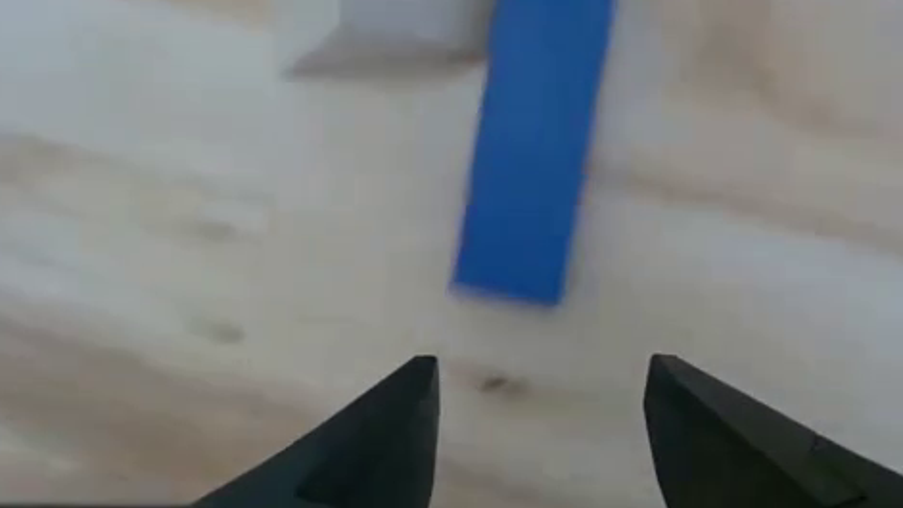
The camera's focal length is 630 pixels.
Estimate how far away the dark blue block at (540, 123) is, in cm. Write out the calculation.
Actual span ≈ 2.4 cm
Edge pixels: (482, 113), (589, 132)
Span in the image = √((589 - 482)² + (132 - 113)²) = 109 px
Depth = focal length · actual span / span in the image = 630 · 2.4 / 109 = 13.9 cm
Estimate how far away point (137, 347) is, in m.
0.174
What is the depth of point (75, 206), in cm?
17.4
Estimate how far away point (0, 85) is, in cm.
17.5
